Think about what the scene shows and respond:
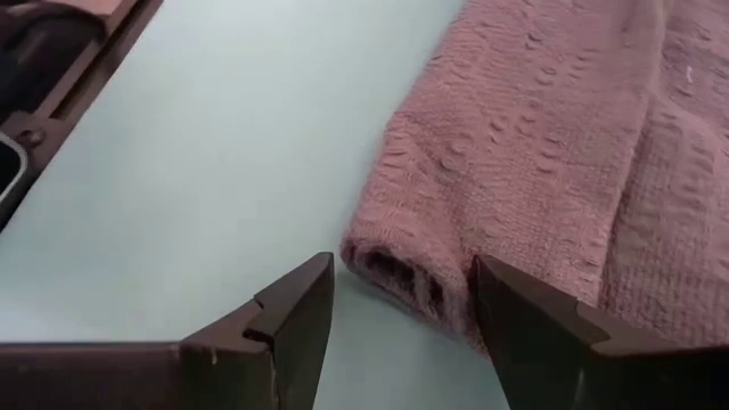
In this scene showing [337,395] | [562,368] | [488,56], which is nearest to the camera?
[562,368]

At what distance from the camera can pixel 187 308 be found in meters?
0.111

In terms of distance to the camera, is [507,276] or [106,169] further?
[106,169]

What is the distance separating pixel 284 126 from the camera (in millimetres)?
142

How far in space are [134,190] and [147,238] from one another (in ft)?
0.065

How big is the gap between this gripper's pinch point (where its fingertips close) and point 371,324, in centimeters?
1.9

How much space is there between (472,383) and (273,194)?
0.087m

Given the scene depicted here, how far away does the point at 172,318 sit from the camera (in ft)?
0.360

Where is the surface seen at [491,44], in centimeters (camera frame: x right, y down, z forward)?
(5.1, -6.5, 14.8)

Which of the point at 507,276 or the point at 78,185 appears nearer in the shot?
the point at 507,276

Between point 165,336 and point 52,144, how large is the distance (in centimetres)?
8.4

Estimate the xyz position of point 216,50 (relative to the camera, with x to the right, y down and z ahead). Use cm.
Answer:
(-6.4, -6.7, 15.8)

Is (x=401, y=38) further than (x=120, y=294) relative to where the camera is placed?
Yes

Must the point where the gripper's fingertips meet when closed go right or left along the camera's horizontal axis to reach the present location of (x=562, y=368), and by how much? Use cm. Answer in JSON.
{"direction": "right", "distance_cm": 2.5}

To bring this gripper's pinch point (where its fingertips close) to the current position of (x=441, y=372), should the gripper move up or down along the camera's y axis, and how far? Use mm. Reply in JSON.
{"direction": "down", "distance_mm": 29}

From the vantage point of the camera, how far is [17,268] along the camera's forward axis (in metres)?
0.114

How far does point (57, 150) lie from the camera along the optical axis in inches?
5.19

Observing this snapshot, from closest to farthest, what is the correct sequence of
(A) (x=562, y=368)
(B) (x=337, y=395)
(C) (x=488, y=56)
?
1. (A) (x=562, y=368)
2. (B) (x=337, y=395)
3. (C) (x=488, y=56)

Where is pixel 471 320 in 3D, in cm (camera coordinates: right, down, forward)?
(3.0, 3.2, 10.3)

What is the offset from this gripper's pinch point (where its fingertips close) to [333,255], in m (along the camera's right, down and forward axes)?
(-0.020, -0.004, 0.003)

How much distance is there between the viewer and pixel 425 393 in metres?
0.103

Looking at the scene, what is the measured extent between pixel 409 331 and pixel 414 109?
7.4 centimetres

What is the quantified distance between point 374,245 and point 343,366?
0.118ft

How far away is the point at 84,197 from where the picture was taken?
0.125m

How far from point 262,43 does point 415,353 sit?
0.139 metres

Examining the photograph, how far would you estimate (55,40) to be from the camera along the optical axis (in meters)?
0.141

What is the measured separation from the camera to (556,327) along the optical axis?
0.215 ft
